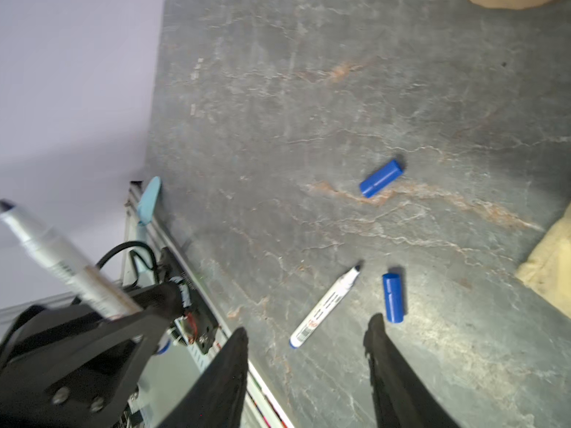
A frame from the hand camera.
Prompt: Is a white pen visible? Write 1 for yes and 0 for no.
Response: 1

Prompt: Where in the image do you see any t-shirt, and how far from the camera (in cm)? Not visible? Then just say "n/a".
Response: n/a

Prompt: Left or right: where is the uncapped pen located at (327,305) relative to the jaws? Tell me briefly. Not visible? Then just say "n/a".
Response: Looks like right.

